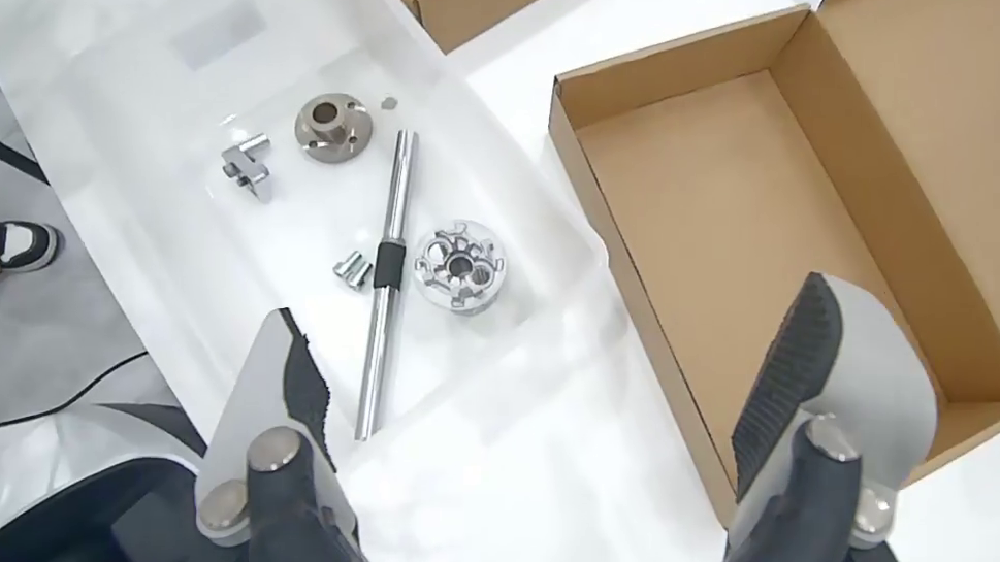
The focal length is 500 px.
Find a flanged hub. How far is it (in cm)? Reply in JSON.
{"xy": [331, 125], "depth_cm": 35.7}
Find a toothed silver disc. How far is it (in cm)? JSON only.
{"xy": [456, 266], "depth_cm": 34.4}
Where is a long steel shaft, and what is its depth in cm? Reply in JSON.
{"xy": [391, 272], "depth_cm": 34.0}
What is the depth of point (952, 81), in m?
0.340
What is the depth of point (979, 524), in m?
0.336
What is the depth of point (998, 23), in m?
0.337
